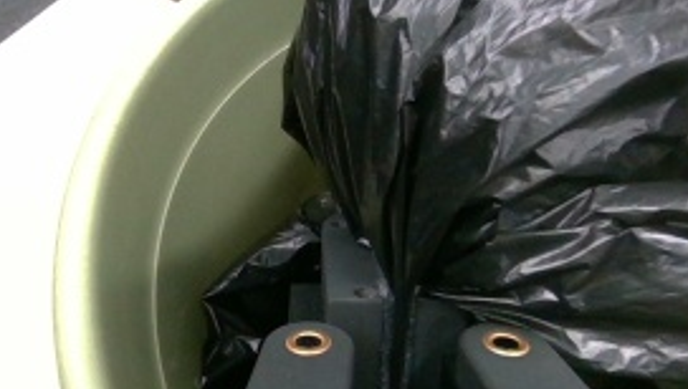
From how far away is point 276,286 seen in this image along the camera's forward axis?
141 millimetres

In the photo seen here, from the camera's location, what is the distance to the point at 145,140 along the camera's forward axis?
12.8 centimetres

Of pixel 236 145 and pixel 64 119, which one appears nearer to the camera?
pixel 236 145

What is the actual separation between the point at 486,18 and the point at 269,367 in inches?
2.44

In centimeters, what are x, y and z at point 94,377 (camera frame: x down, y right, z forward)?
(3.1, -4.3, 9.0)

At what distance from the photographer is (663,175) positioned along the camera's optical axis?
90 mm

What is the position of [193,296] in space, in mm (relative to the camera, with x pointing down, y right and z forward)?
(31, -45, 161)

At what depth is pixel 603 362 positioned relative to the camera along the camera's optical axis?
0.268 feet

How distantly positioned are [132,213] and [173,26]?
47 millimetres

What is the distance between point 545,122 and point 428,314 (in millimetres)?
34

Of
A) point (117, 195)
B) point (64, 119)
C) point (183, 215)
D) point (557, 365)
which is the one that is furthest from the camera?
point (64, 119)

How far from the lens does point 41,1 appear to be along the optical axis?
55.94 inches

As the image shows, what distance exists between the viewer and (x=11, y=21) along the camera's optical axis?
1.377m

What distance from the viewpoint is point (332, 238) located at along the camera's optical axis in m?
0.100

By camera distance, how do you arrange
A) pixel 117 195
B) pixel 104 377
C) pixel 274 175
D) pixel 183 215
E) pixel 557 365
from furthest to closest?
pixel 274 175
pixel 183 215
pixel 117 195
pixel 104 377
pixel 557 365

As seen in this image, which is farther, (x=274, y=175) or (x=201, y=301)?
(x=274, y=175)

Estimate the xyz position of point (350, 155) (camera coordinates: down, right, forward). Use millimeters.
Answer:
(-6, 1, 92)

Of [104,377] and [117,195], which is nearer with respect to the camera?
[104,377]

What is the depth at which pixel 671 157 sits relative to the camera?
9.0cm

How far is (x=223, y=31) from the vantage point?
15.2cm

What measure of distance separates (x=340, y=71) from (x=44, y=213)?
0.312 metres

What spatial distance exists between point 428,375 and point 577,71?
0.170 feet
